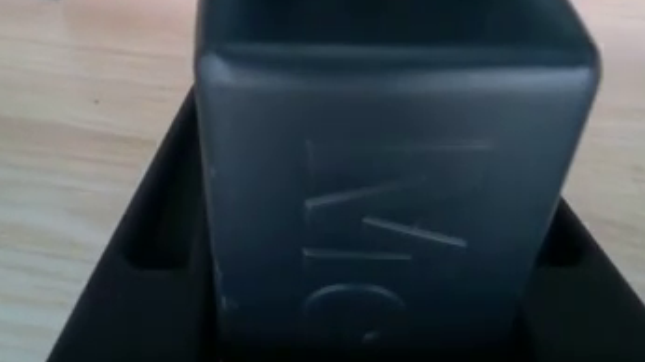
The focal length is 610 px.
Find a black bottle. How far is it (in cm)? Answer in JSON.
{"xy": [399, 69], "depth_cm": 5.4}
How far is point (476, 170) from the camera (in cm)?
6.0
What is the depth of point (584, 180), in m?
0.23
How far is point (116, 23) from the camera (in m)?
0.33
